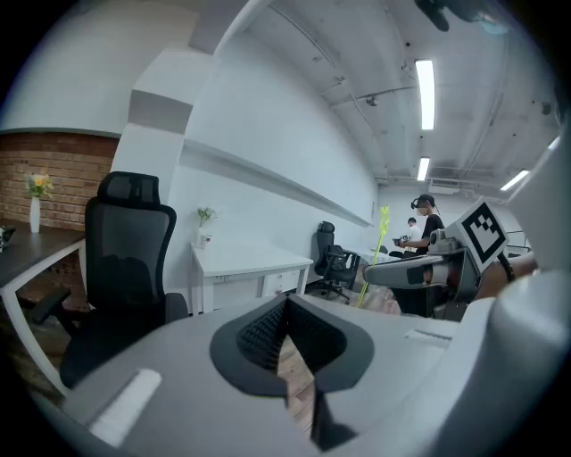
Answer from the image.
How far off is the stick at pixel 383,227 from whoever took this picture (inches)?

7.1 in, roughly.

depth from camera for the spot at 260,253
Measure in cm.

I'd estimate 104.4 cm.

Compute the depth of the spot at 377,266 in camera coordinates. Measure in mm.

153 mm, roughly.

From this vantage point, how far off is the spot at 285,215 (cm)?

Roughly 159.3 cm from the viewpoint.

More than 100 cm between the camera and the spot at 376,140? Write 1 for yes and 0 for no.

1

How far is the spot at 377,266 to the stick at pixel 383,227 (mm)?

66 mm

